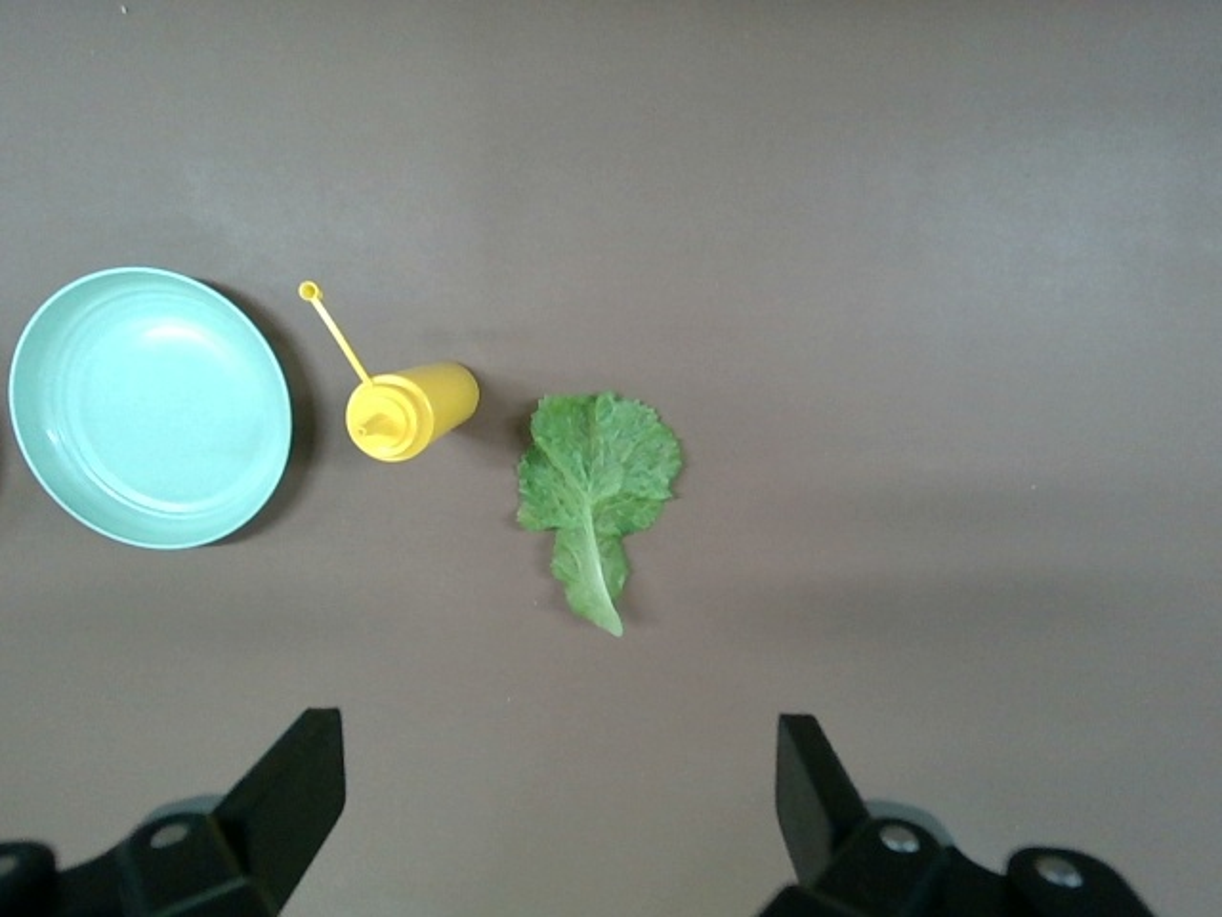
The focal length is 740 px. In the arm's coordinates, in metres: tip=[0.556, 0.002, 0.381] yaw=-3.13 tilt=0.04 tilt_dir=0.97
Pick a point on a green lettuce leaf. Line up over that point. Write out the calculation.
Green lettuce leaf: pixel (600, 467)
Where the gripper would land: (606, 470)
Offset right in the image ≈ -0.004 m
Offset up in the image ≈ 0.002 m
Image right, in the arm's axes = (cos(yaw), sin(yaw)) = (cos(-3.13), sin(-3.13)) = (-1.000, -0.012)
Image up, in the arm's axes = (-sin(yaw), cos(yaw)) = (0.012, -1.000)
Move = offset right · image right + offset up · image up = -0.004 · (-1.000, -0.012) + 0.002 · (0.012, -1.000) = (0.004, -0.002) m
New position = tip + move = (0.556, 0.002) + (0.004, -0.002) = (0.560, 0.000) m
Length of the move = √(0.004² + (-0.002)²) = 0.004 m
Lined up before the move (within 0.02 m)? 0.004 < 0.02, so yes
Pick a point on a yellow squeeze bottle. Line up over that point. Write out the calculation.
Yellow squeeze bottle: pixel (401, 411)
Where the gripper would land: (606, 470)
Offset right in the image ≈ -0.102 m
Offset up in the image ≈ 0.053 m
Image right, in the arm's axes = (cos(yaw), sin(yaw)) = (cos(-3.13), sin(-3.13)) = (-1.000, -0.012)
Image up, in the arm's axes = (-sin(yaw), cos(yaw)) = (0.012, -1.000)
Move = offset right · image right + offset up · image up = -0.102 · (-1.000, -0.012) + 0.053 · (0.012, -1.000) = (0.103, -0.052) m
New position = tip + move = (0.556, 0.002) + (0.103, -0.052) = (0.659, -0.050) m
Length of the move = √(0.103² + (-0.052)²) = 0.115 m
Lined up before the move (within 0.02 m)? 0.115 ≥ 0.02, so no
